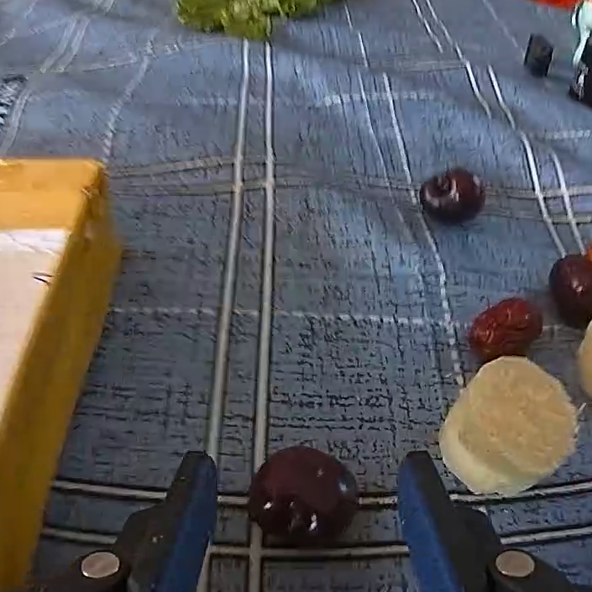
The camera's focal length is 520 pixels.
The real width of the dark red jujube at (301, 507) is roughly 1.2 inches.
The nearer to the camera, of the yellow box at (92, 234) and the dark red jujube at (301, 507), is the dark red jujube.
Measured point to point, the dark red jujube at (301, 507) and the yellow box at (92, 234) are 4.3 inches apart.
